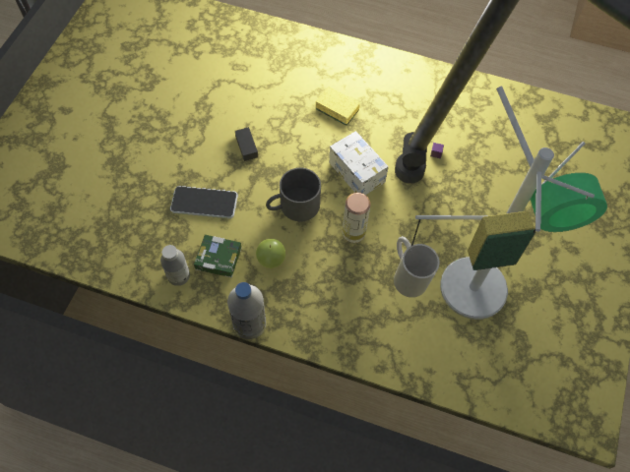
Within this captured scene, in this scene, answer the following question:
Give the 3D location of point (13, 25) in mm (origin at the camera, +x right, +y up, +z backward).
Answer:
(-1293, 905, -2941)

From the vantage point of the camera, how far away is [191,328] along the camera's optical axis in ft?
7.56

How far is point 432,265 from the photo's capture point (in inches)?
50.68

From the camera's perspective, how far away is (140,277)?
1.49 m

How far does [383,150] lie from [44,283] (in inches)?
46.08

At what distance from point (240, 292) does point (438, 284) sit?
1.503 feet

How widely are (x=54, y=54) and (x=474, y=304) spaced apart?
1.23 metres

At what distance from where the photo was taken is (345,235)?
5.004ft

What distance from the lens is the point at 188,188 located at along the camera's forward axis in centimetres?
158.9

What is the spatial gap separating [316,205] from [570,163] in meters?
0.63

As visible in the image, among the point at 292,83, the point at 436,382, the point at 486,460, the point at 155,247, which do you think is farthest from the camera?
the point at 486,460

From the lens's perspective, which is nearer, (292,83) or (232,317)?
(232,317)

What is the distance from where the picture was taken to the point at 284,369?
224.3cm

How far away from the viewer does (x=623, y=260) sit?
152.8cm

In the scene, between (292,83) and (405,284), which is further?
(292,83)

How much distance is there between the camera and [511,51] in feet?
9.56

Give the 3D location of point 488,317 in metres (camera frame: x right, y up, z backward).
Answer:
(0.367, -0.172, -1.451)

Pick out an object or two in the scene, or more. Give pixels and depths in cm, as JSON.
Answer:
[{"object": "mug", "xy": [416, 265], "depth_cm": 134.2}]
